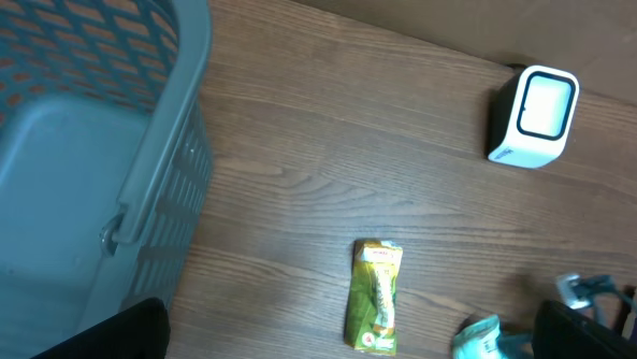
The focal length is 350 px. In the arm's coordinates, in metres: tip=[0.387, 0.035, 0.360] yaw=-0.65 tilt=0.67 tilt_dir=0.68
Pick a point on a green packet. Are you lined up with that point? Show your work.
Green packet: at (371, 315)
Where the gripper would land, going straight down: (291, 274)
Error right in the image ≈ 0.094 m
Error up in the image ≈ -0.046 m
Image right, in the arm's axes = (cos(yaw), sin(yaw)) = (cos(-0.65), sin(-0.65)) = (0.796, -0.605)
Image up, in the arm's axes = (-sin(yaw), cos(yaw)) = (0.605, 0.796)
Move = error right × image right + error up × image up = 0.094 × (0.796, -0.605) + (-0.046) × (0.605, 0.796) = (0.047, -0.093) m
Target = tip + move = (0.387, 0.035) + (0.047, -0.093) = (0.434, -0.058) m
Length of the move = √(0.047² + (-0.093)²) = 0.104 m
Lined up (within 0.02 m)? 0.104 ≥ 0.02, so no
